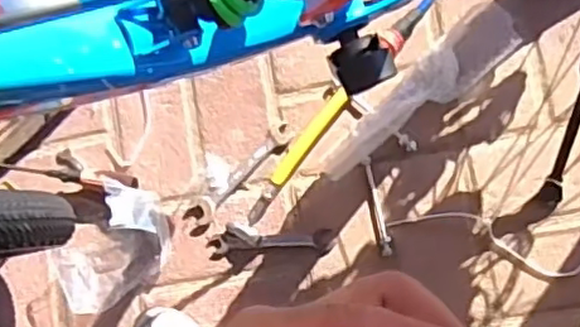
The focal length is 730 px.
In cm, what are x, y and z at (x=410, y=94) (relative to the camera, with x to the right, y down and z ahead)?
(13.1, -7.4, 81.3)

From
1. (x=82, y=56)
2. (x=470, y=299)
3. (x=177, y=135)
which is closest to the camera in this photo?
(x=82, y=56)

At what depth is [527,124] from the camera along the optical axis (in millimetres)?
818

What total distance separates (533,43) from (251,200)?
36.1cm

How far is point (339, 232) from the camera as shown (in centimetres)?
82.4

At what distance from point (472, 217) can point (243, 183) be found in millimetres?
261

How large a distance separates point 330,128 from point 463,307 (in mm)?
250

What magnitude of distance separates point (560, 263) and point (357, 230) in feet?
0.72

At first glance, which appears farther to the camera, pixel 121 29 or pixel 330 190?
pixel 330 190

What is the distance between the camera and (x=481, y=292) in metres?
0.79

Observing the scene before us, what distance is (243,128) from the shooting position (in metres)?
0.86

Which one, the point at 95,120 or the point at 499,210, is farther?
the point at 95,120

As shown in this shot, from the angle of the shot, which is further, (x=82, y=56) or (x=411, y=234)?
(x=411, y=234)

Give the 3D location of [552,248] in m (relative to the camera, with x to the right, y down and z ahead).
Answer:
(0.284, 0.092, 0.788)

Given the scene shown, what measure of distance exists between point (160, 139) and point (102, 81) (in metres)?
0.47

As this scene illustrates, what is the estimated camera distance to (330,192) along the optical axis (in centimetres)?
82.6

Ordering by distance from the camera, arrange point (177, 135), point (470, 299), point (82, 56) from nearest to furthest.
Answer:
point (82, 56) → point (470, 299) → point (177, 135)

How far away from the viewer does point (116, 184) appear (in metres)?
0.79

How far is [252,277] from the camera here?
32.64 inches

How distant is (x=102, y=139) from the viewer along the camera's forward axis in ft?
2.92

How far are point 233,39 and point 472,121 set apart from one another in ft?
1.36

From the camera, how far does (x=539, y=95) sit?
32.41 inches

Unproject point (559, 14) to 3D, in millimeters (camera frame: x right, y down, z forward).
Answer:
(300, -163, 842)
